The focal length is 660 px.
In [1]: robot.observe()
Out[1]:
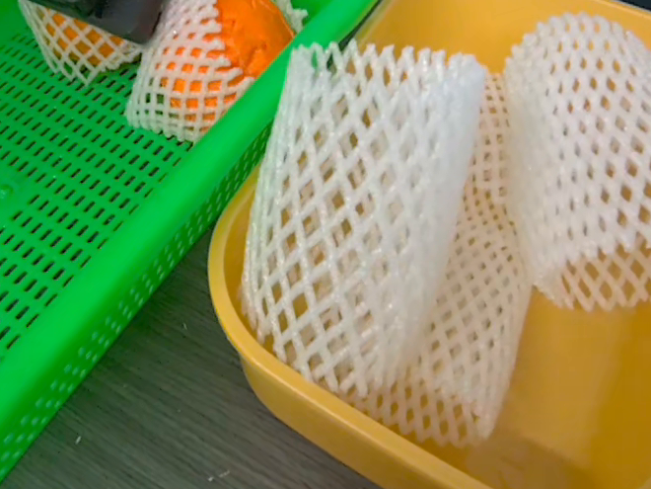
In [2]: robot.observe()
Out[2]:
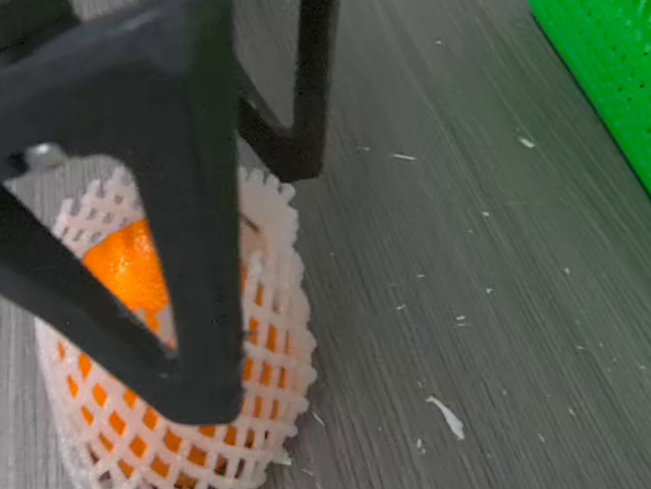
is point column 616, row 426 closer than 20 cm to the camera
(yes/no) no
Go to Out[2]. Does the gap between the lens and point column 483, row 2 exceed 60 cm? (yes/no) no
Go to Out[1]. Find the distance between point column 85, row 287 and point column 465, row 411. 13.6 cm
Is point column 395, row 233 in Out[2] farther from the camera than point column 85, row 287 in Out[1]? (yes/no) yes
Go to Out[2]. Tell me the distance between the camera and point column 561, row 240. 28.2 cm
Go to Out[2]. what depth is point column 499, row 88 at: 33.1 cm
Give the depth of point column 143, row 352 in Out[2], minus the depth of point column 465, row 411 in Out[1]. -12.3 cm
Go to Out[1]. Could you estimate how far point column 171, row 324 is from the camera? 29.3 cm
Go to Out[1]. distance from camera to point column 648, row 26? 33.1 cm
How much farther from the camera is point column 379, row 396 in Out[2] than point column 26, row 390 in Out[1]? 6.9 cm
